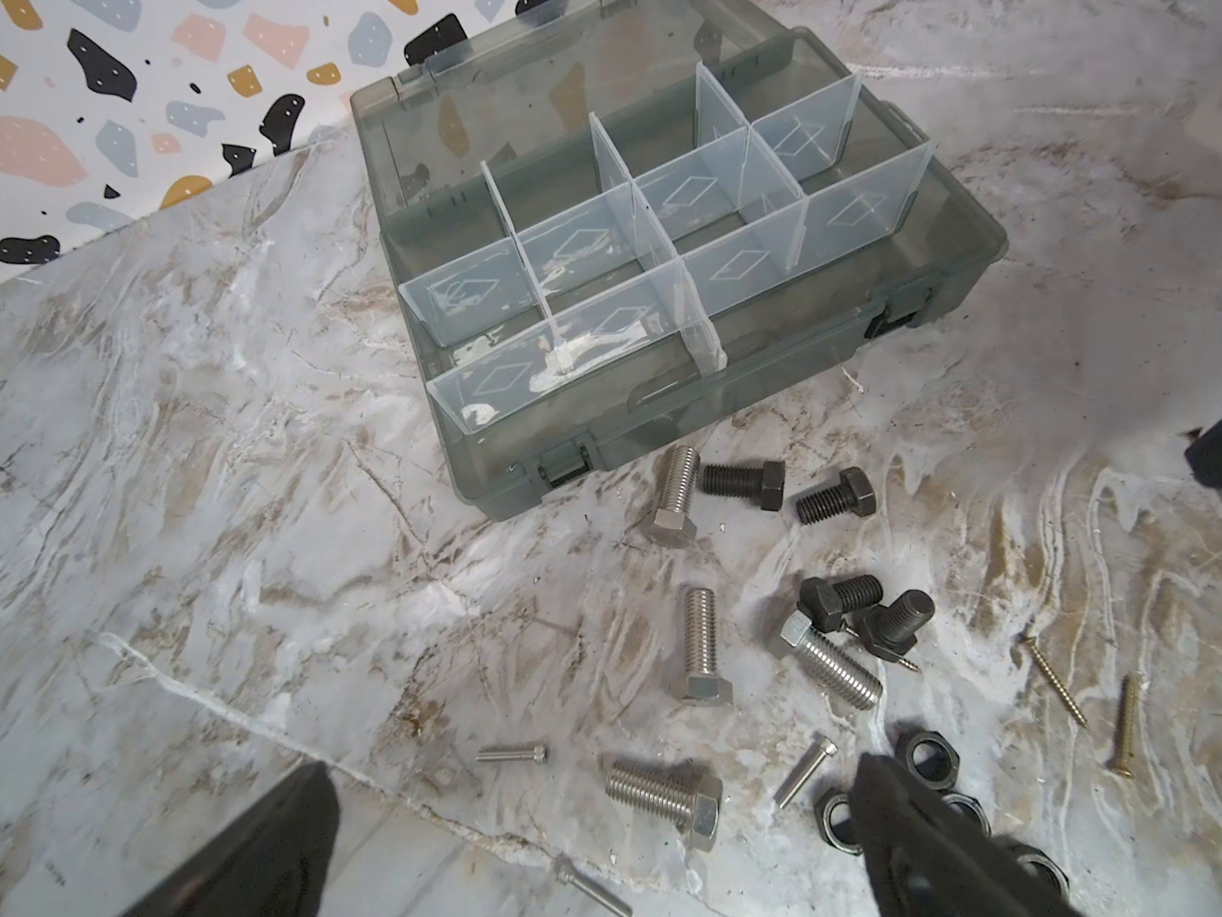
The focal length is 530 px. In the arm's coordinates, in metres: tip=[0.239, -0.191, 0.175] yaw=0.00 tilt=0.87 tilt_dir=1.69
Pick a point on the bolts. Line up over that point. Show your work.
Bolts: pixel (701, 644)
Going straight down, the gripper lands at: (646, 760)
Error right in the image ≈ 0.030 m
Error up in the image ≈ 0.046 m
Image right, in the arm's axes = (cos(yaw), sin(yaw)) = (cos(0.00), sin(0.00)) = (1.000, 0.000)
Image up, in the arm's axes = (-sin(yaw), cos(yaw)) = (0.000, 1.000)
Move = error right · image right + error up · image up = 0.030 · (1.000, 0.000) + 0.046 · (0.000, 1.000) = (0.030, 0.046) m
Target = tip + move = (0.239, -0.191) + (0.030, 0.046) = (0.269, -0.145) m
Length of the move = √(0.030² + 0.046²) = 0.055 m
Lined up already (within 0.02 m)? 0.055 ≥ 0.02, so no
